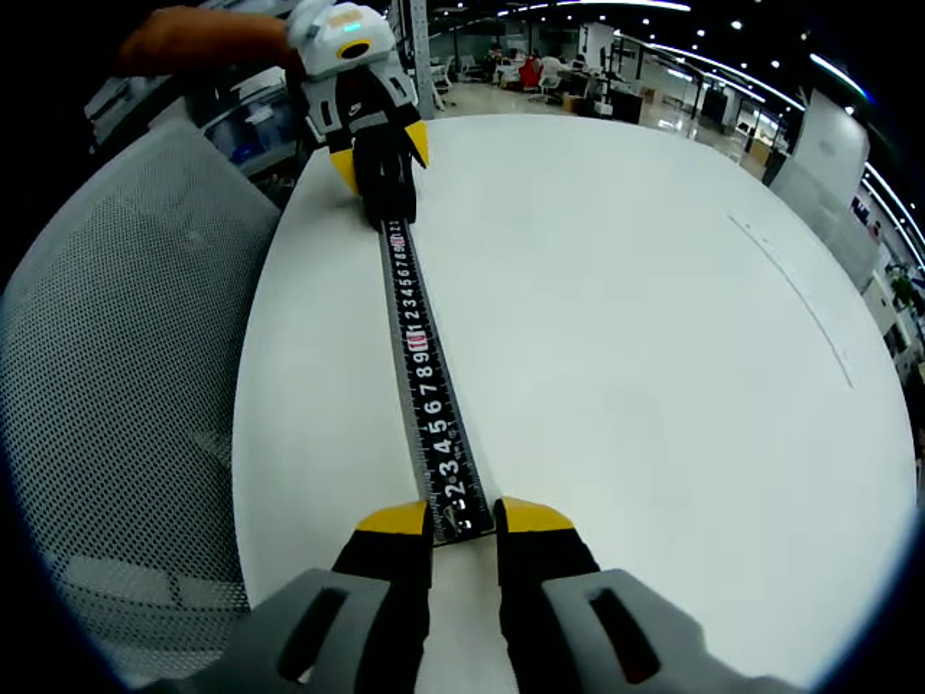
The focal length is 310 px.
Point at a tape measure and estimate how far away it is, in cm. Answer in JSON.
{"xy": [438, 444], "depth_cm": 13.0}
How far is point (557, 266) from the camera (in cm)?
20.8
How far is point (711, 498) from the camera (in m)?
0.114
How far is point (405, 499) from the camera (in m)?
0.128
